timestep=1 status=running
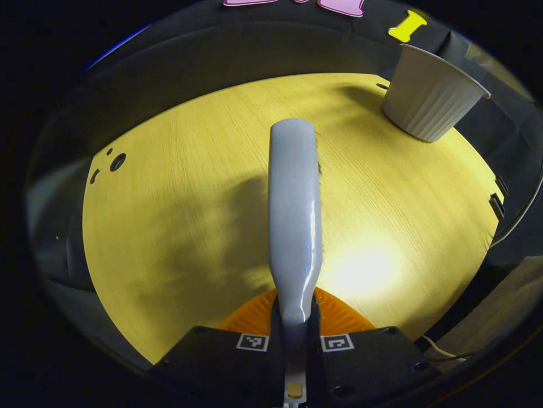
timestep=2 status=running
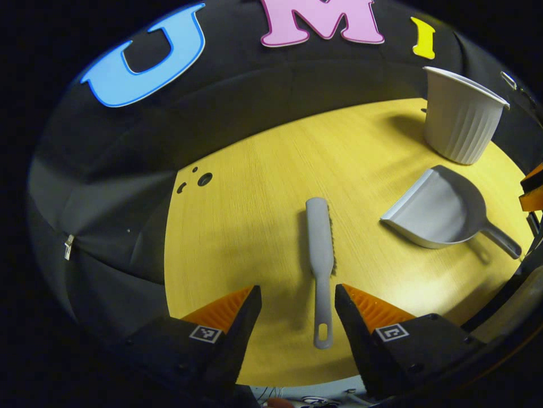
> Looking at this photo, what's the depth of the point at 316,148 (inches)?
It's roughly 15.8 inches from the lens.
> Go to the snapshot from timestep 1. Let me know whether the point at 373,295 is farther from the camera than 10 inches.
no
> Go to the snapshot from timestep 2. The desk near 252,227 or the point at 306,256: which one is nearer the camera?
The point at 306,256, it seems.
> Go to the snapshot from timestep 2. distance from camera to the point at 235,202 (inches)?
Maybe 15.2 inches.
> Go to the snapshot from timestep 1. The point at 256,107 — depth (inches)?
Maybe 10.5 inches.
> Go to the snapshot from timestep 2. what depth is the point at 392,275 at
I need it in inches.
Maybe 8.3 inches.
